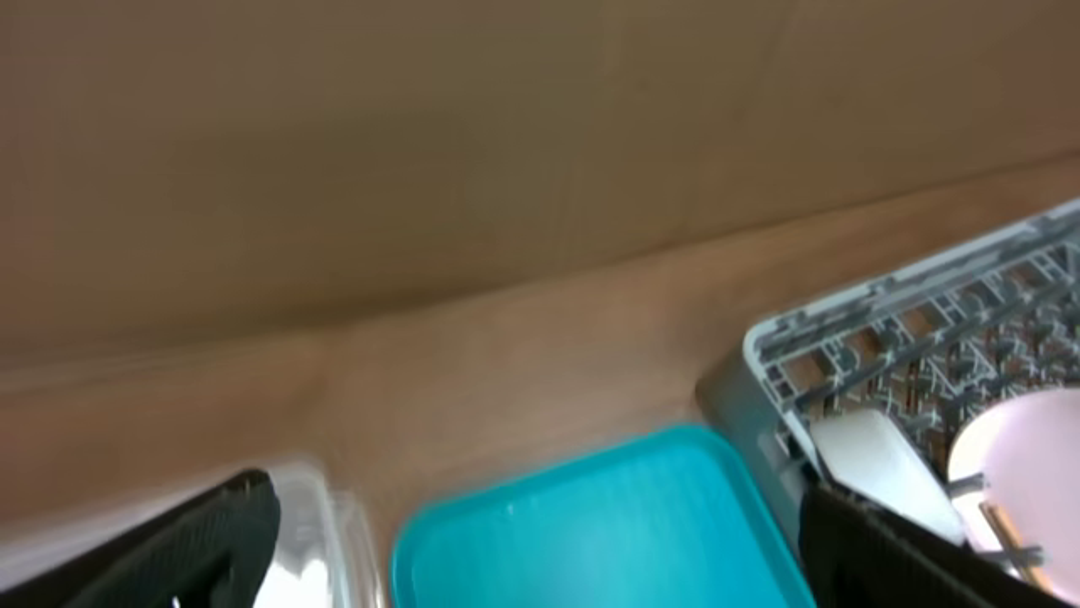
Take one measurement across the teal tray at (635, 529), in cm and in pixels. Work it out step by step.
Physical size: about 28.9 cm
Edge pixels: (415, 516), (770, 516)
Size in pixels = 770 - 415 = 355 px
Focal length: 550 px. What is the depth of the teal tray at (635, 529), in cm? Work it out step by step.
Depth = focal length * physical size / size in pixels = 550 * 28.9 / 355 = 44.8 cm
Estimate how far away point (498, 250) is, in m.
0.511
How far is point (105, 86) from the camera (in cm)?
28.5
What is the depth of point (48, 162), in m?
0.315
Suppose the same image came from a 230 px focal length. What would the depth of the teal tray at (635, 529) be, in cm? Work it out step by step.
Depth = focal length * physical size / size in pixels = 230 * 28.9 / 355 = 18.7 cm
